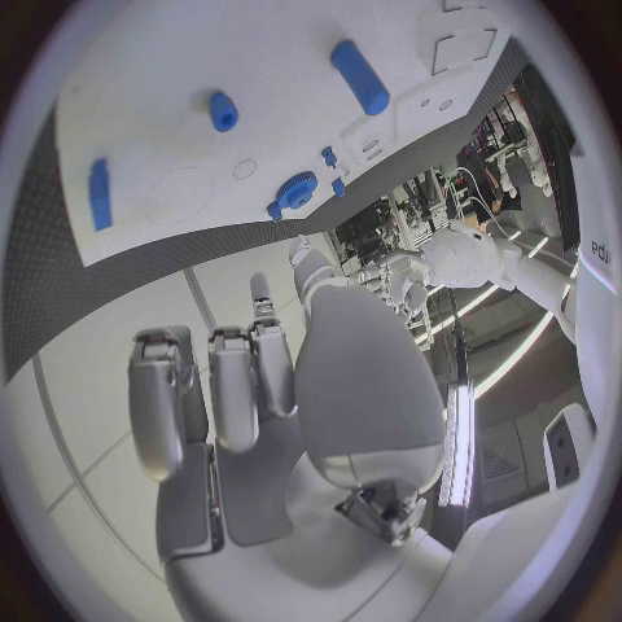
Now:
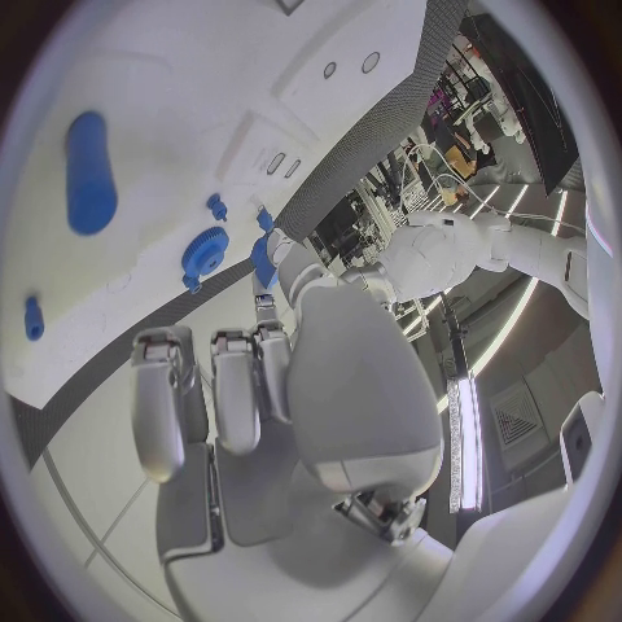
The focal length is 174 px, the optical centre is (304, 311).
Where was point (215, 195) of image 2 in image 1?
[329, 147]
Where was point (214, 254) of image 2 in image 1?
[304, 194]
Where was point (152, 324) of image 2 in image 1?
[218, 242]
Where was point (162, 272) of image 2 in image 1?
[263, 188]
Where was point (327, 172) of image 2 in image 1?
[384, 169]
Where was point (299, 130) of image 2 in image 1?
[392, 130]
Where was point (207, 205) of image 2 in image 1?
[322, 153]
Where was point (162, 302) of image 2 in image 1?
[240, 221]
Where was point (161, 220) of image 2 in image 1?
[298, 141]
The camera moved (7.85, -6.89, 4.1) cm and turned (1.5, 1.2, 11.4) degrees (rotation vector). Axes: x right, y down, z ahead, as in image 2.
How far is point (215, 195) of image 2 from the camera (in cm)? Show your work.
In image 1: (329, 147)
Lens distortion: too large to triangulate
Depth: about 13.5 cm
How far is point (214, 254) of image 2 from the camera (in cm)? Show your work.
In image 1: (304, 194)
Lens distortion: too large to triangulate
Depth: about 18.2 cm
